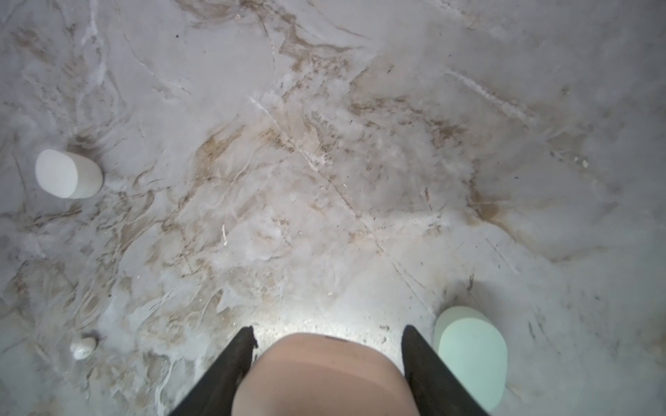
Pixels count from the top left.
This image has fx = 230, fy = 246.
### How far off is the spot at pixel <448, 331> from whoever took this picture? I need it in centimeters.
15.2 centimeters or so.

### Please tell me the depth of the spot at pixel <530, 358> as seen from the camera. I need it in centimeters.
Looks like 16.2 centimeters.

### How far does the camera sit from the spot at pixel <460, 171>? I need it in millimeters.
Somewhere near 169 millimeters.

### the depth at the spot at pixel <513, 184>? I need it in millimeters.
162 millimeters.

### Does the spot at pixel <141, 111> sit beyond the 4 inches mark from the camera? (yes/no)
yes

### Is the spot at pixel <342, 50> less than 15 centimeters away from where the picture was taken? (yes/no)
no

